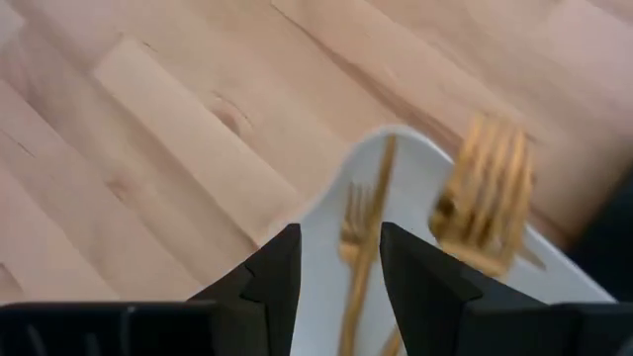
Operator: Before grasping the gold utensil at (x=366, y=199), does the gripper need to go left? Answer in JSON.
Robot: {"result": false}
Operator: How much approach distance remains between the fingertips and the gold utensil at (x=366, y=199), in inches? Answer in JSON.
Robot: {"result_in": 3.9}
